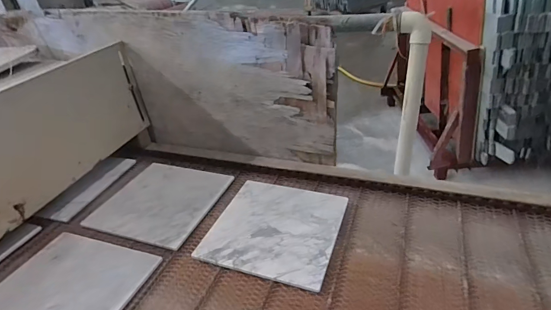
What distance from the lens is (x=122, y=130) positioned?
1108 millimetres

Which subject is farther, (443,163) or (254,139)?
(443,163)

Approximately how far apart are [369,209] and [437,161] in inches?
52.43

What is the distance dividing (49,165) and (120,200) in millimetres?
193

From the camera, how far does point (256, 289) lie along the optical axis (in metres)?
0.698

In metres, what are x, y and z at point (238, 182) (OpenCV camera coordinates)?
(-0.111, 0.083, 1.018)

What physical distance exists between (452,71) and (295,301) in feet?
5.795

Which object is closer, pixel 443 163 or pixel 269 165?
pixel 269 165

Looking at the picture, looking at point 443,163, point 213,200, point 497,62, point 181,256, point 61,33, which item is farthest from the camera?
point 443,163

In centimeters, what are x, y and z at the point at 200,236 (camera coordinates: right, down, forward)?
(-18.5, 20.2, 83.9)

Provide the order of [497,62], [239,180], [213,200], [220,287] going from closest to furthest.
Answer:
[220,287], [213,200], [239,180], [497,62]

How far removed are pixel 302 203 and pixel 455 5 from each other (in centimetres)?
152.3

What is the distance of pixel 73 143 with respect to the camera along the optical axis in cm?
95.7

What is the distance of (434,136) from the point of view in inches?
80.80

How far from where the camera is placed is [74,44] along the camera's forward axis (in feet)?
3.807

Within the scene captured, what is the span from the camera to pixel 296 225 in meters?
0.839

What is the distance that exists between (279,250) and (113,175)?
0.621 m

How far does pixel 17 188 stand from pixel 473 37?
193.0cm

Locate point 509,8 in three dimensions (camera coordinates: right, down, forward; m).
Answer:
(0.980, -0.615, 1.405)

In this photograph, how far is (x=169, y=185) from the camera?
3.299ft

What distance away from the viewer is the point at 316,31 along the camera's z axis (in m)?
0.826

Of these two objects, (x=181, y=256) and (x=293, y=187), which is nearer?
(x=181, y=256)

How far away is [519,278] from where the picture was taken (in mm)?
670
